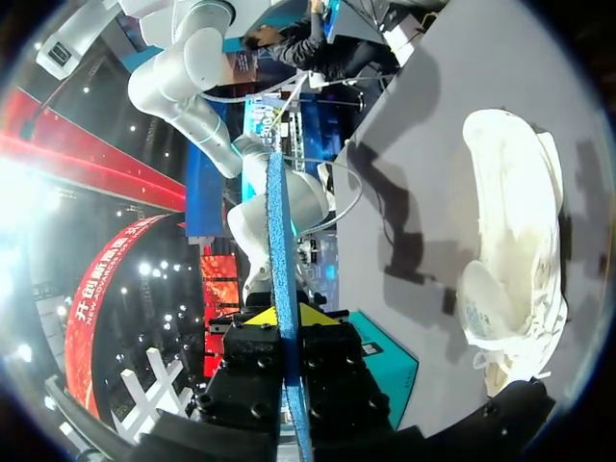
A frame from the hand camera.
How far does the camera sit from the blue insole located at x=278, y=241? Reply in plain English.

The blue insole located at x=278, y=241 lies at roughly 8.1 centimeters from the camera.

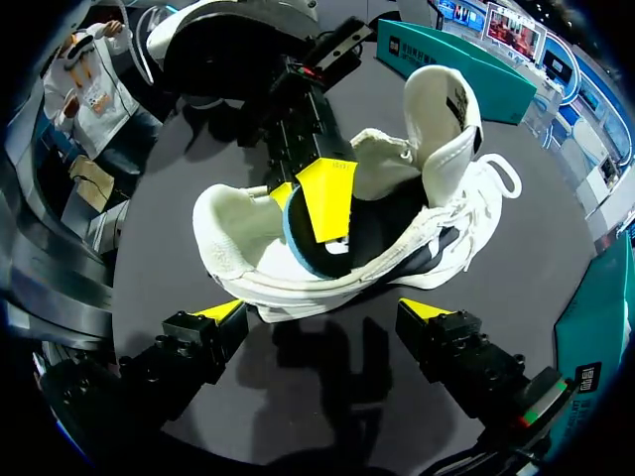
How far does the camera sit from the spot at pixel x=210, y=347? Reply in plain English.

The spot at pixel x=210, y=347 lies at roughly 6.5 centimeters from the camera.

